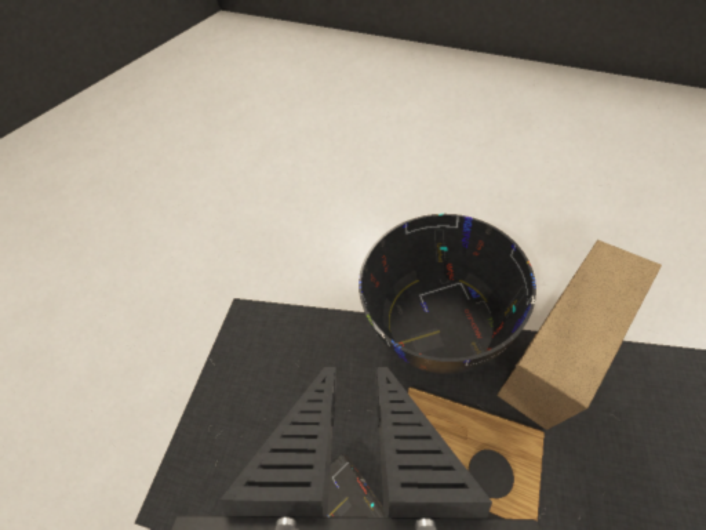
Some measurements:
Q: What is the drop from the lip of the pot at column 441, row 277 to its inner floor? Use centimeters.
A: 10.0
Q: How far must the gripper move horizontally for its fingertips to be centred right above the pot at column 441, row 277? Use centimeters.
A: 13.8
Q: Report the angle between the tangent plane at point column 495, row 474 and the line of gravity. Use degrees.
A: 90
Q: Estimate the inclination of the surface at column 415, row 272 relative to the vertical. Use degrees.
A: 16
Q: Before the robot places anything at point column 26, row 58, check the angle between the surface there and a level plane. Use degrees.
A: 90
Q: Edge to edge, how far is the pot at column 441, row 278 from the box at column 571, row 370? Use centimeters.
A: 1.1
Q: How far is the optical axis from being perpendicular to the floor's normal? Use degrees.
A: 54
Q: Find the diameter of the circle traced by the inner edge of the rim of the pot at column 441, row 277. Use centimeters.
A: 15.6
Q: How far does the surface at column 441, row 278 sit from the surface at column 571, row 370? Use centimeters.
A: 19.2
